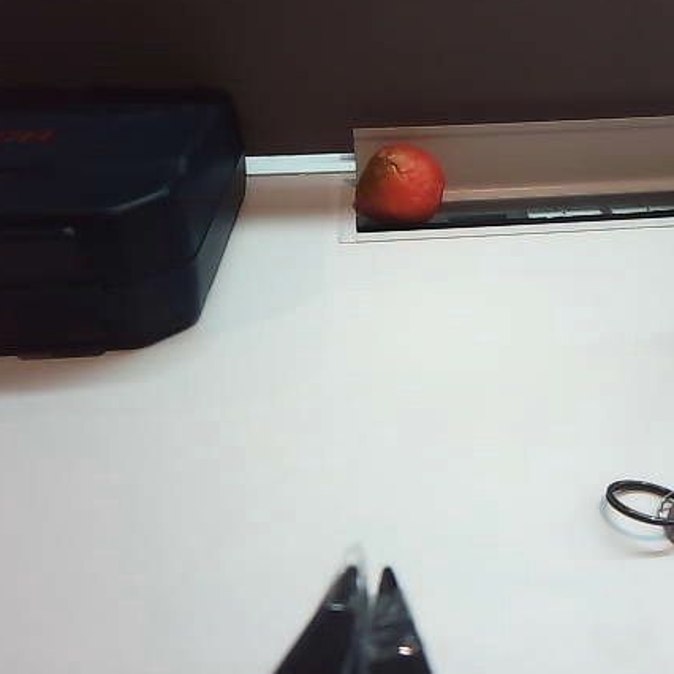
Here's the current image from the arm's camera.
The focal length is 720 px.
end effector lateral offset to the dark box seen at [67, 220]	left by 0.189 m
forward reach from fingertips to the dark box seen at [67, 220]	0.291 m
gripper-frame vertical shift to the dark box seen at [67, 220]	down by 0.065 m
